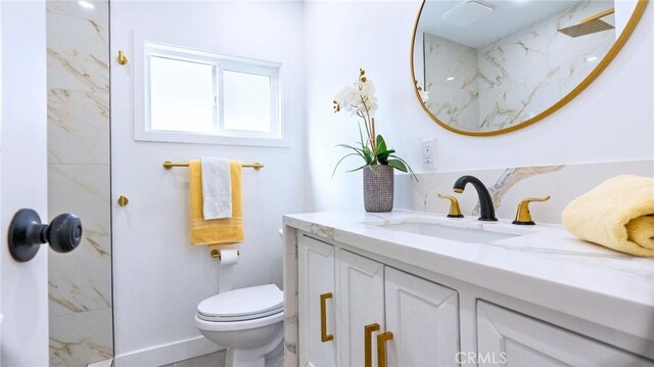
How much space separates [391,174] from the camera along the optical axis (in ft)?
3.88

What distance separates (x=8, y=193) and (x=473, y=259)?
64 cm

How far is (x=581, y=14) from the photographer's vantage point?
0.75 metres

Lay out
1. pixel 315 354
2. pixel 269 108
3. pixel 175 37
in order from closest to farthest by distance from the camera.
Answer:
pixel 315 354
pixel 175 37
pixel 269 108

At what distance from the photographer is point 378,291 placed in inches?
26.4

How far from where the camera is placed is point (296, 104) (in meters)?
2.14

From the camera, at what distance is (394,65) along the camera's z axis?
133cm

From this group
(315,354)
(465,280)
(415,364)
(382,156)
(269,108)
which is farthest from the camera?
(269,108)

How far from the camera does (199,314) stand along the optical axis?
1412 mm

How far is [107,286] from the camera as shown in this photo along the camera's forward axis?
1.54 metres

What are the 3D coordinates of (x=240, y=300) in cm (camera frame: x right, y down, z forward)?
(-45, 61, 154)

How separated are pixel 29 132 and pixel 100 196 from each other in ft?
4.20

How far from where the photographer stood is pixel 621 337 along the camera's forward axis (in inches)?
12.1

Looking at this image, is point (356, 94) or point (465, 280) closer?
point (465, 280)

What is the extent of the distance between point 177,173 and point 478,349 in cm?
178

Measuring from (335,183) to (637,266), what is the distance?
1440mm

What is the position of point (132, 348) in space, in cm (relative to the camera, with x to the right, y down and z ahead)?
(-107, 91, 164)

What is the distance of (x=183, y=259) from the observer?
1787mm

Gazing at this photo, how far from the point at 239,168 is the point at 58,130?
0.88 meters

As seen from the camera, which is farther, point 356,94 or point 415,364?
point 356,94

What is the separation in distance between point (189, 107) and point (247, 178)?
1.92 feet

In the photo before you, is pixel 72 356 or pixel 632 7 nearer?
pixel 632 7

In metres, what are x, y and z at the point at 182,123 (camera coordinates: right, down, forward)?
(-0.92, -0.38, 1.89)
